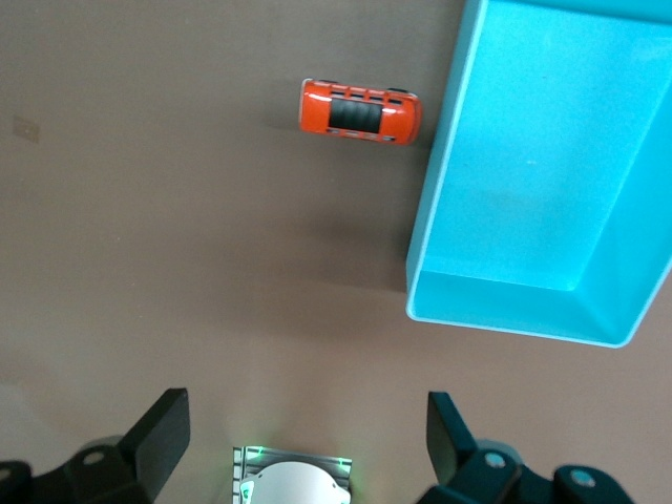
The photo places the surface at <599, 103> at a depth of 41.4 cm.
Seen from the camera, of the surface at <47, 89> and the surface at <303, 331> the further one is the surface at <303, 331>.
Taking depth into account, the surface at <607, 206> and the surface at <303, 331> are 40.0 cm apart.
